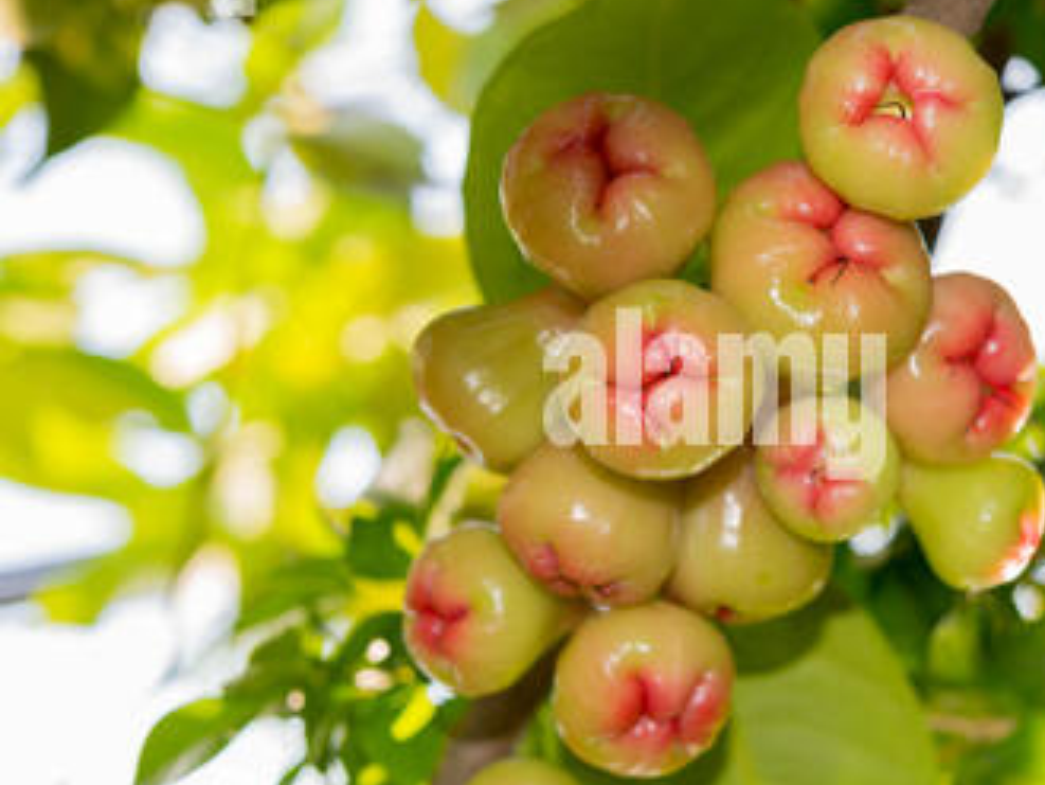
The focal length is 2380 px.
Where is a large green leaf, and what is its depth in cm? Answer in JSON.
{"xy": [792, 767], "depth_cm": 62.5}
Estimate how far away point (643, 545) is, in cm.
54.1
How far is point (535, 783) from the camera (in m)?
0.582
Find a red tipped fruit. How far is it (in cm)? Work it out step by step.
Location: (608, 192)
Edges: (503, 204), (713, 179)
Apparent size = sqrt((713 - 503)**2 + (204 - 179)**2) = 211 px
Physical size ~ 4.7 cm
Distance from the camera = focal length * physical size / apparent size = 2380 * 4.7 / 211 = 53.0 cm
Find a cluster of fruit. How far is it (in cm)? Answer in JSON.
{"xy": [713, 417], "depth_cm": 51.3}
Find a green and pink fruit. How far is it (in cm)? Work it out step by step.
Location: (821, 271)
Edges: (725, 208), (916, 335)
Apparent size = sqrt((916 - 725)**2 + (335 - 208)**2) = 229 px
Physical size ~ 5.0 cm
Distance from the camera = focal length * physical size / apparent size = 2380 * 5.0 / 229 = 52.0 cm
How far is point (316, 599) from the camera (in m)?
0.718
